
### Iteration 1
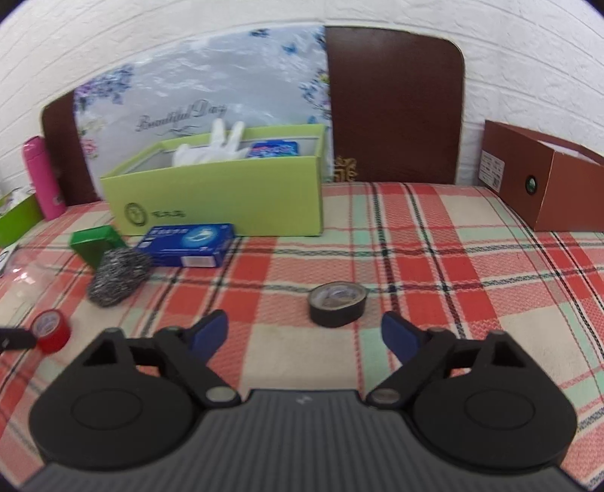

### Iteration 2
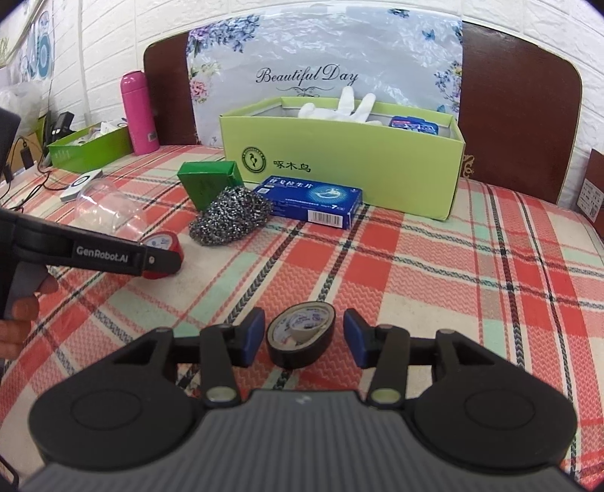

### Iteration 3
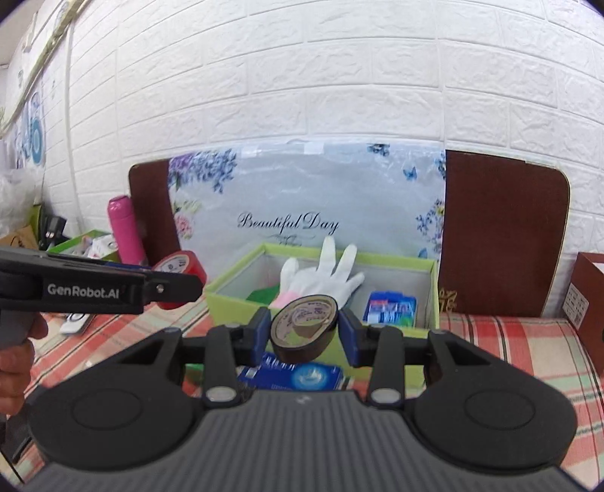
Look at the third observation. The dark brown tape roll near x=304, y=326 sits 0.131 meters from the camera.
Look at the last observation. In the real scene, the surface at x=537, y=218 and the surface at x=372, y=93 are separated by 0.298 meters, point to point.
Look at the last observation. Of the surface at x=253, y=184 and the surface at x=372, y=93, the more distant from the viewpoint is the surface at x=253, y=184.
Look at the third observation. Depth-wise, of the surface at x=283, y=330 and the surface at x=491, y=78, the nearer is the surface at x=283, y=330.
